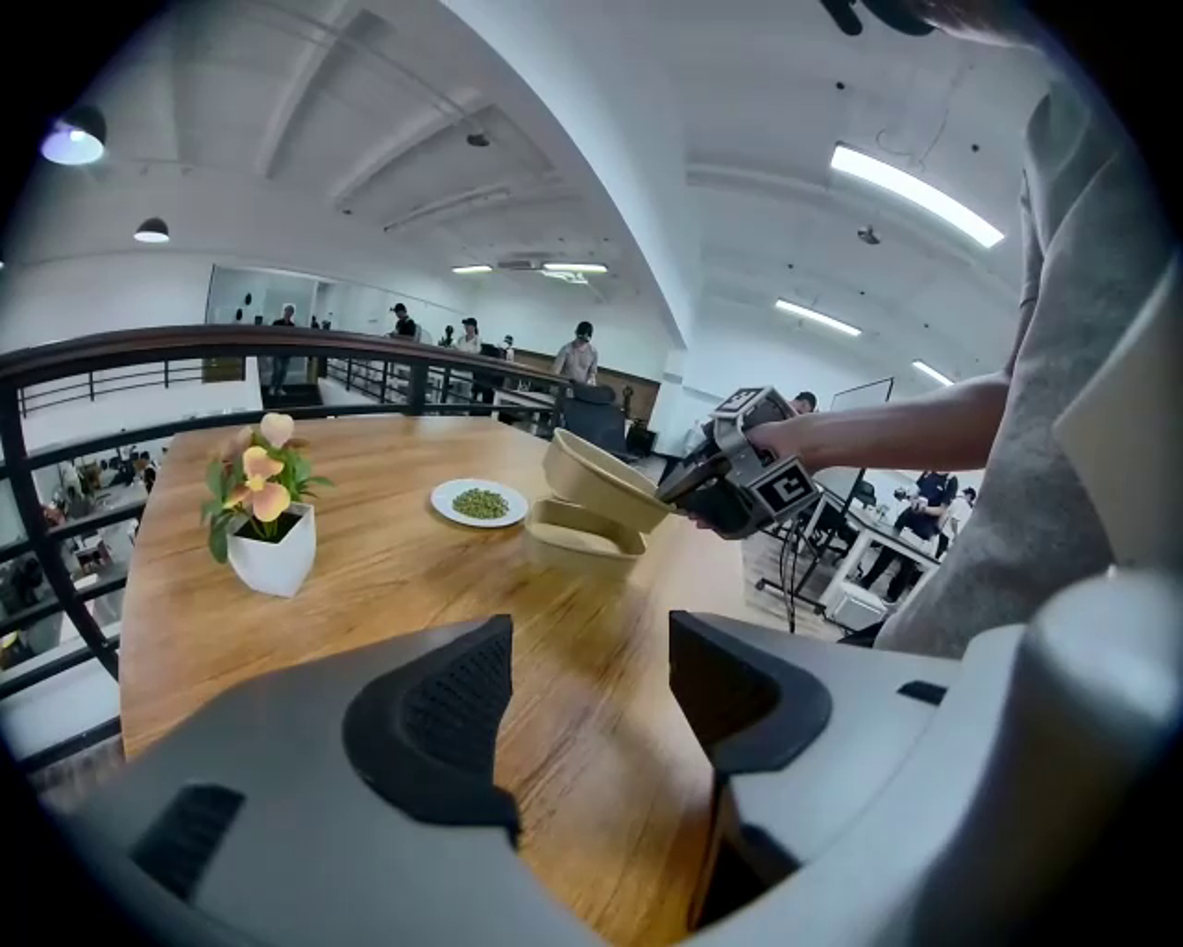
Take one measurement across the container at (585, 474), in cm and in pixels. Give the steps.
Real span ≈ 16.3 cm
Edges: (546, 455), (662, 517)
Span in pixels = √((662 − 546)² + (517 − 455)²) = 132 px
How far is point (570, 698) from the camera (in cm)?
19.1
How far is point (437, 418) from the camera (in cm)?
87.5
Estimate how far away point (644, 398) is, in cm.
502.8
